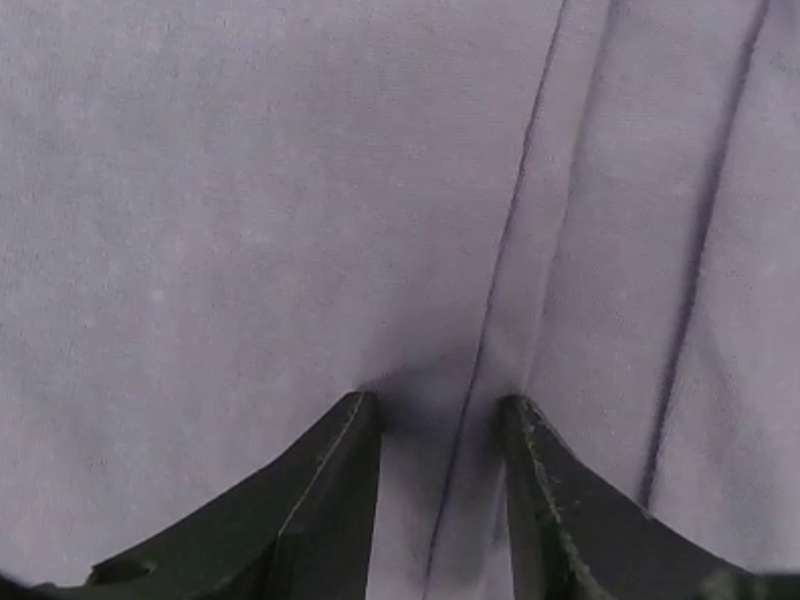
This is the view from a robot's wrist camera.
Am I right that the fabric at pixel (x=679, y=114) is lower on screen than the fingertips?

Nope.

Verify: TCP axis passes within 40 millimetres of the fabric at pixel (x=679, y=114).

Nope.

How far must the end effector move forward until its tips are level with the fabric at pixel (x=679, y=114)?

Approximately 4 centimetres.

